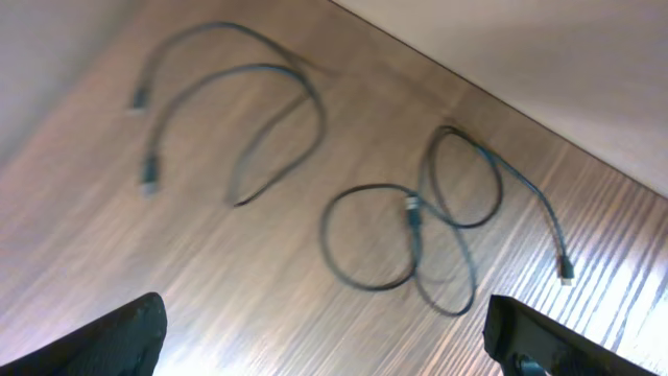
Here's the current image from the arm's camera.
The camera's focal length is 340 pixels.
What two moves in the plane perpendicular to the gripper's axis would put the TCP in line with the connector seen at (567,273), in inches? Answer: 9.3 inches right, 5.8 inches down
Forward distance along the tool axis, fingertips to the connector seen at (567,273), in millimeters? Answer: 200 millimeters
